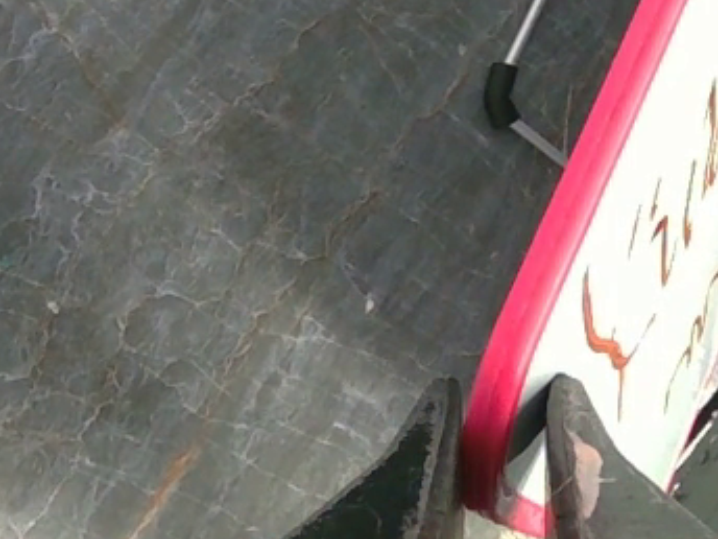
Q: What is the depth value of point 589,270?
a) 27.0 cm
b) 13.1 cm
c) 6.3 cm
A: b
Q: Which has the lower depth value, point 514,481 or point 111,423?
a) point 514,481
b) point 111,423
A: a
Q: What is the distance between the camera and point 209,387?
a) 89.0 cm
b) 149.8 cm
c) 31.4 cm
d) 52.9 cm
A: c
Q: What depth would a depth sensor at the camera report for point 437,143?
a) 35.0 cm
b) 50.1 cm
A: a
